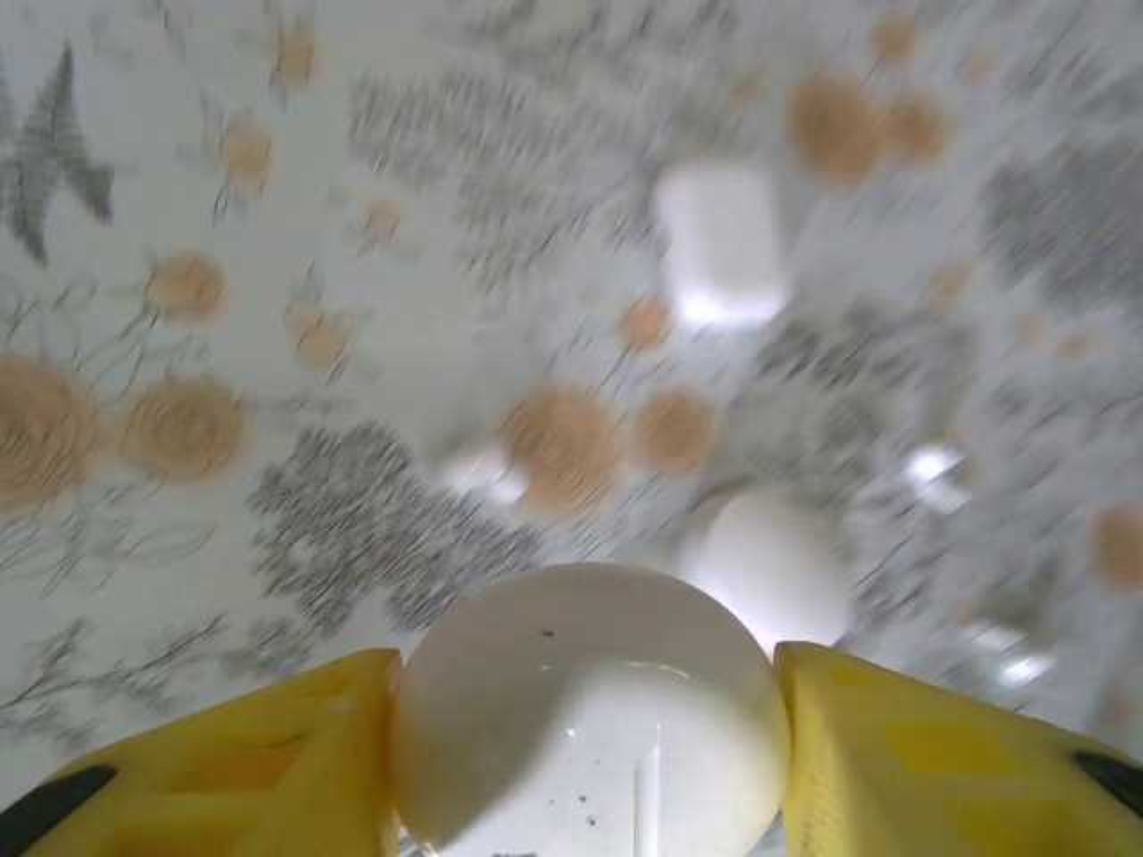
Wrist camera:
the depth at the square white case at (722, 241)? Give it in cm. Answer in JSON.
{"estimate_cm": 22.7}
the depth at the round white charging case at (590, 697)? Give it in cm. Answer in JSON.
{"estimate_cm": 7.0}
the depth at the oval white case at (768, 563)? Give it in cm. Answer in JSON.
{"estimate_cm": 21.2}
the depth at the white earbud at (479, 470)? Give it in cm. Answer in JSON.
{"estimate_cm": 20.1}
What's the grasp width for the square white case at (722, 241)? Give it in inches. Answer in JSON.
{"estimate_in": 1.6}
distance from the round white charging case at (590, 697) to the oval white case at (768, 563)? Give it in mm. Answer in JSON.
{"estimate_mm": 154}
